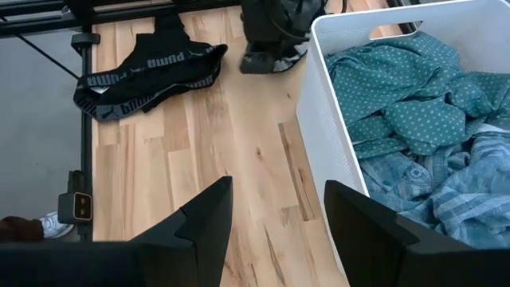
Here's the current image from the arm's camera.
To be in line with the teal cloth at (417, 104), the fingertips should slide 7.6 inches to the right.
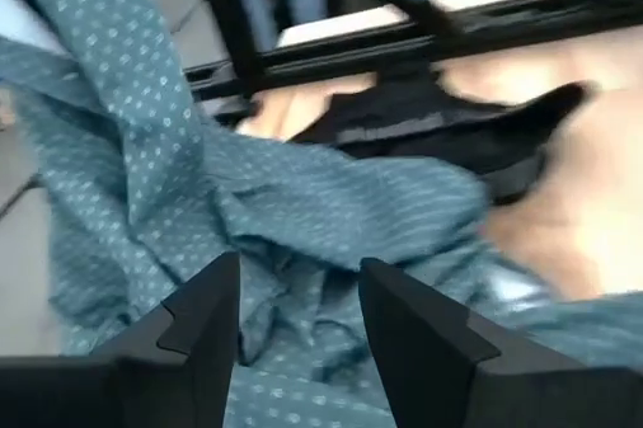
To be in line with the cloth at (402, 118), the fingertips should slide 4.0 inches to the right.
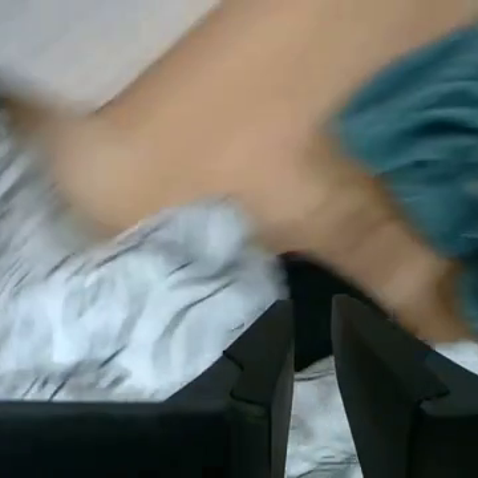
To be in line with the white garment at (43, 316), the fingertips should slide 4.4 inches to the left.
